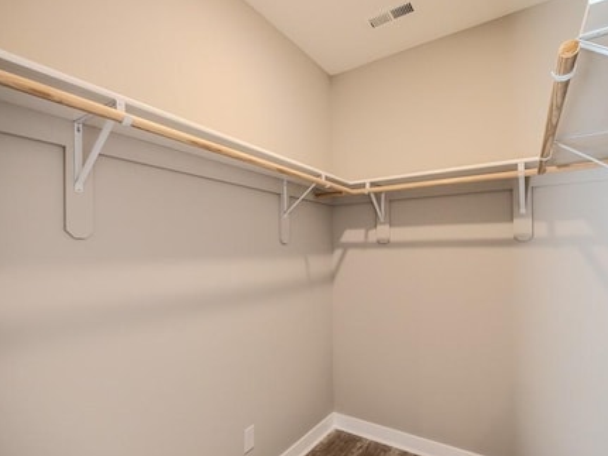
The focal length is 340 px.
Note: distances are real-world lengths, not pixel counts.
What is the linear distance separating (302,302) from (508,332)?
1091mm

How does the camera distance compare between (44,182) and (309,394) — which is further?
(309,394)

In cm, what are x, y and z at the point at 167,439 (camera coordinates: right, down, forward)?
(-52, 80, 120)

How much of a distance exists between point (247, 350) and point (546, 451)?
1.56 metres

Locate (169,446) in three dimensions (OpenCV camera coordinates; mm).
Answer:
(-515, 836, 1204)

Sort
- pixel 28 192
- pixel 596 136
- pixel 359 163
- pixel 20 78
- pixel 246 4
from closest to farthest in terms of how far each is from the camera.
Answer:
1. pixel 20 78
2. pixel 28 192
3. pixel 596 136
4. pixel 246 4
5. pixel 359 163

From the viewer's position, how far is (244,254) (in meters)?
1.62

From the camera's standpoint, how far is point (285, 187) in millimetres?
1852

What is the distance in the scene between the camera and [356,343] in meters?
2.24

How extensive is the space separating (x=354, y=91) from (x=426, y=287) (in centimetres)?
135

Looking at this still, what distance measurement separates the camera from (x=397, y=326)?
6.92ft

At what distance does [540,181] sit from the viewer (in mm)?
1794

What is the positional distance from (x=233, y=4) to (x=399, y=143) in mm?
1189

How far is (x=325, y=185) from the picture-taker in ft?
5.94

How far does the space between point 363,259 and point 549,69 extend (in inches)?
52.3

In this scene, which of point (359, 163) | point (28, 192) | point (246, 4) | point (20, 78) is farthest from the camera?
point (359, 163)

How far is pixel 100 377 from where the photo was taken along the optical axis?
3.32ft

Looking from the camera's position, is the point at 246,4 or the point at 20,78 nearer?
the point at 20,78

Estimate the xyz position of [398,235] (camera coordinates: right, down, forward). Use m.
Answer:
(0.56, 0.05, 2.12)

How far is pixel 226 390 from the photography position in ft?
4.81

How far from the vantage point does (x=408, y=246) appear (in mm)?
2098

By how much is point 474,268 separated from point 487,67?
1084 mm
